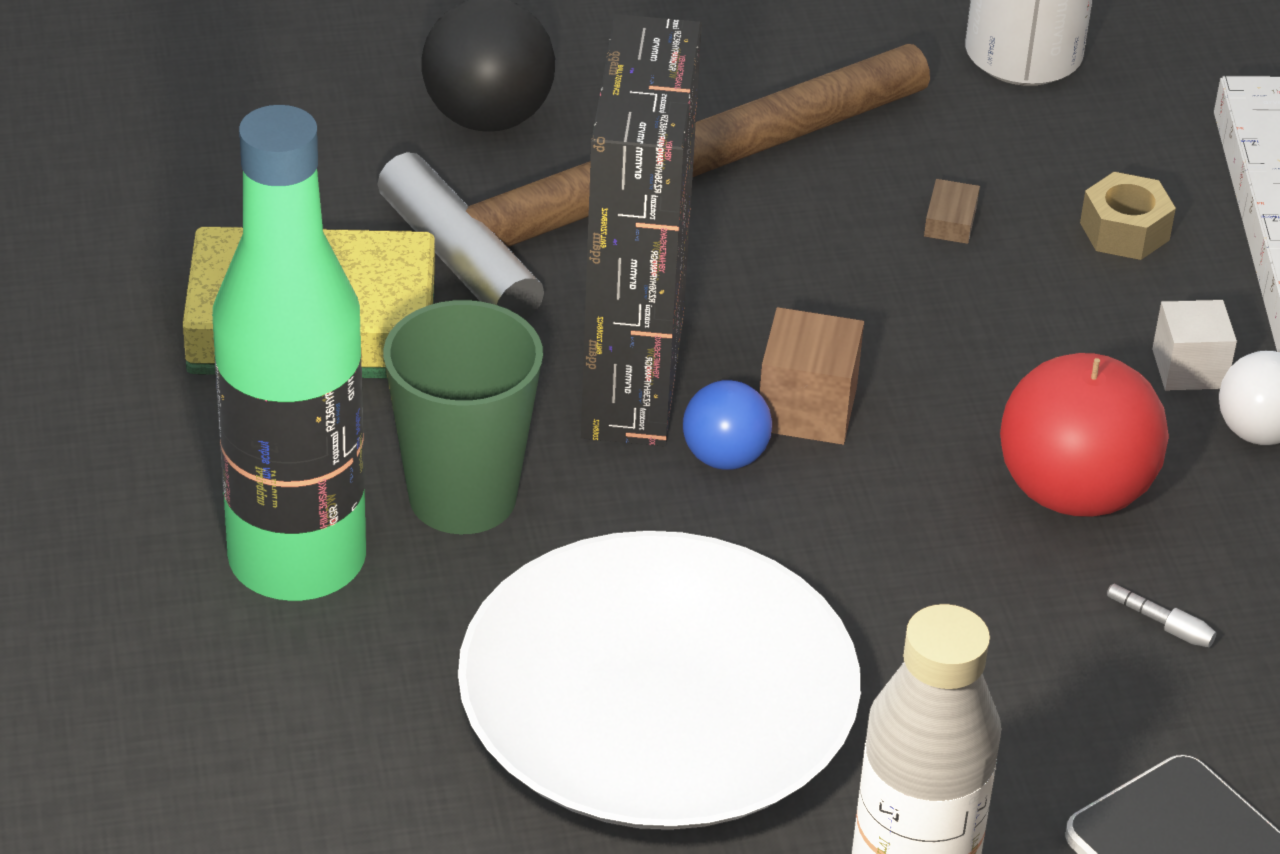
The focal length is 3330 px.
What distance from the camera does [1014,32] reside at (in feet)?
5.545

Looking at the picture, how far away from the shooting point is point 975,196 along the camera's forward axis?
64.16 inches

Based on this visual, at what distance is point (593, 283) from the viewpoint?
144.4cm

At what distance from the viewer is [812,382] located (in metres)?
1.490

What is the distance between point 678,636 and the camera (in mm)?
1409

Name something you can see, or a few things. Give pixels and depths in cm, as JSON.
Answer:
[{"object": "block", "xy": [951, 211], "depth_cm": 162.0}, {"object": "nut", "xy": [1127, 215], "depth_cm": 160.9}]

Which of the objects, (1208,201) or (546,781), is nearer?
(546,781)

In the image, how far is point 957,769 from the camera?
4.006 feet

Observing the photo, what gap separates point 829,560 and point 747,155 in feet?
0.917

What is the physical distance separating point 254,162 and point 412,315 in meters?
0.166

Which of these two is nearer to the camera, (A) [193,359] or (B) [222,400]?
(B) [222,400]

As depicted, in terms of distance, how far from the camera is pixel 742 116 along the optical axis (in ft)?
5.404

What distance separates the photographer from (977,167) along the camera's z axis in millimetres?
1665

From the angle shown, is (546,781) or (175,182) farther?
(175,182)

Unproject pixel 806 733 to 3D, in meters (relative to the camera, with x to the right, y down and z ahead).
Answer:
(0.068, 0.125, 1.359)

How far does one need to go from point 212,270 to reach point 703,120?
0.266 meters

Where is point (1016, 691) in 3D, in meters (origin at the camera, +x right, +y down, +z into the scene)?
(0.159, 0.111, 1.402)

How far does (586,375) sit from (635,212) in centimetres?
9.7
